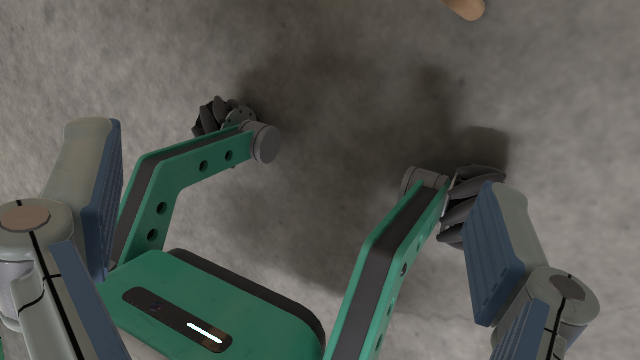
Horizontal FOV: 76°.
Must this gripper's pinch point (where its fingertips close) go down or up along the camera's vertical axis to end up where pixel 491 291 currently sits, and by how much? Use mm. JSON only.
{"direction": "down", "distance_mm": 25}

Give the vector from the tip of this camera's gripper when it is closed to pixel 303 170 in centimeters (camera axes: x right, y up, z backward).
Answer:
(-2.4, 1.8, -56.2)

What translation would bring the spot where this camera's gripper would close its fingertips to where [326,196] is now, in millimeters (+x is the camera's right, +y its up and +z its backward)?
(15, -25, -556)

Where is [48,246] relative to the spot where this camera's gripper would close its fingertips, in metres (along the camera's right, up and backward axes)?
(-0.045, -0.009, 0.053)

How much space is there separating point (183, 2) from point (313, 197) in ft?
1.30

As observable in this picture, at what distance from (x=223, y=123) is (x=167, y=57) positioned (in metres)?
0.24

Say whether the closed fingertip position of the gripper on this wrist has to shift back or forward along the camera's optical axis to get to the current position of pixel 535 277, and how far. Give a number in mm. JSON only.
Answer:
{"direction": "back", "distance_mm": 33}

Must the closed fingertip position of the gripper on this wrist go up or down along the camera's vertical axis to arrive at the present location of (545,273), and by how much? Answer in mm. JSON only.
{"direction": "down", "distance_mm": 19}

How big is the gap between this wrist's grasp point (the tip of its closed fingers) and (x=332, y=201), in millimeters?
554

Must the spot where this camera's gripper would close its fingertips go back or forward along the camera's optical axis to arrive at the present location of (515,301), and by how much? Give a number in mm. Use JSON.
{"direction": "back", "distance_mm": 27}

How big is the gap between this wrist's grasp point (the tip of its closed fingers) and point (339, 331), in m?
0.27

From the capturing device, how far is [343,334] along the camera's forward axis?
1.199ft

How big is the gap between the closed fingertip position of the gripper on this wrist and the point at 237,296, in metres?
0.31

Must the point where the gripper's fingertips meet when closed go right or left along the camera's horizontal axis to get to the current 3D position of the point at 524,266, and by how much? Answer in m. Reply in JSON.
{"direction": "right", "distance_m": 0.052}

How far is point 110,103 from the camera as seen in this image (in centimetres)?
87.1

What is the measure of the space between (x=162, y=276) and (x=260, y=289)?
10.0 centimetres

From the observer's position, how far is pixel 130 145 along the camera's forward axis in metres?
0.88

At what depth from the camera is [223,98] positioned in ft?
2.37

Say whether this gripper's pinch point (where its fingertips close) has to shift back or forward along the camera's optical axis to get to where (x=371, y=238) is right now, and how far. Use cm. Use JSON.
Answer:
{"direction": "forward", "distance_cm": 25.1}

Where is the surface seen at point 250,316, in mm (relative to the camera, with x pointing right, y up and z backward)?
(-64, -126, -383)
